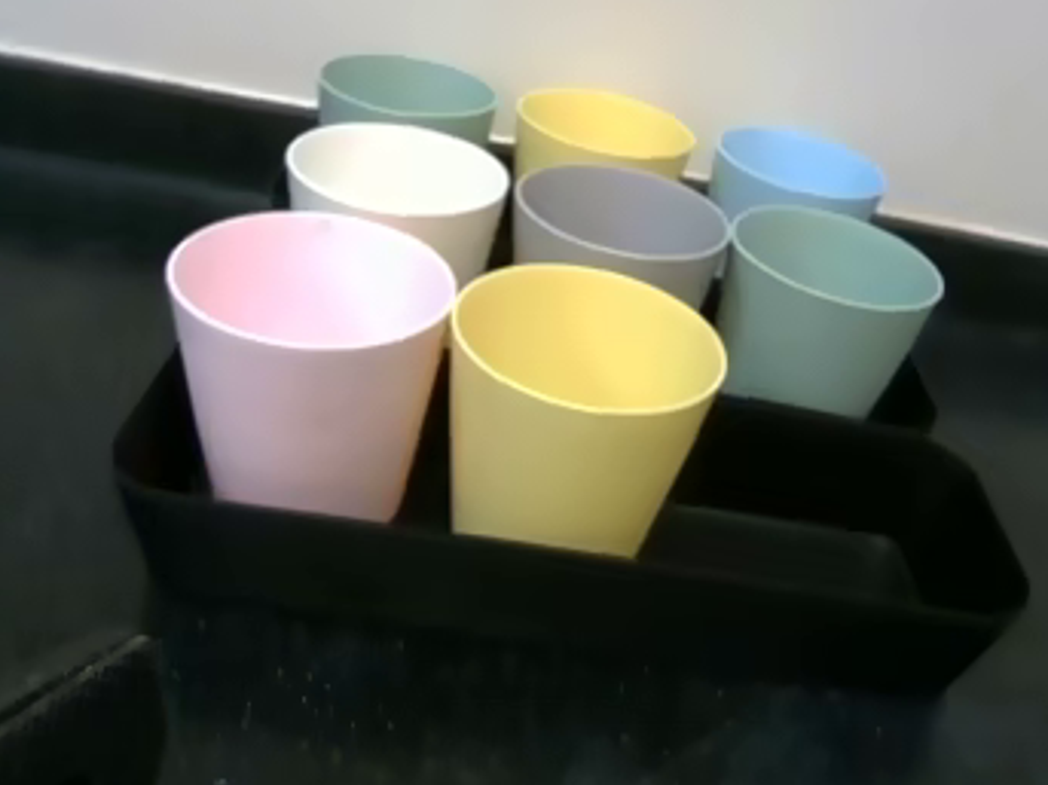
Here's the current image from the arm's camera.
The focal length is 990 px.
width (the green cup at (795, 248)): 6.6 centimeters
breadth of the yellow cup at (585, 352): 6.2 centimeters
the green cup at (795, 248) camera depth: 37.7 centimeters
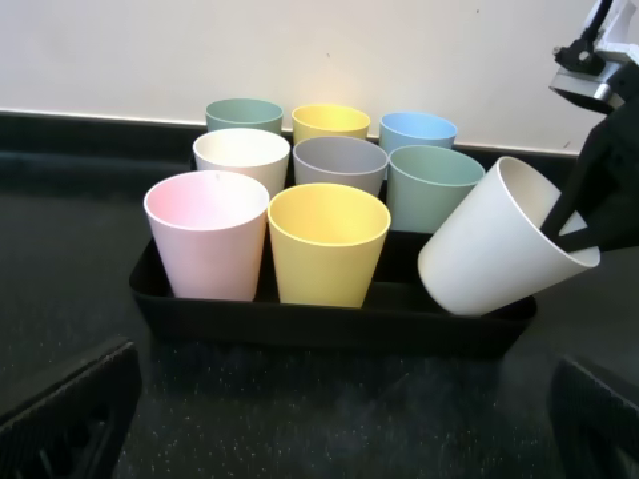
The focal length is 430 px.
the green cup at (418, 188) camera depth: 31.9 centimeters
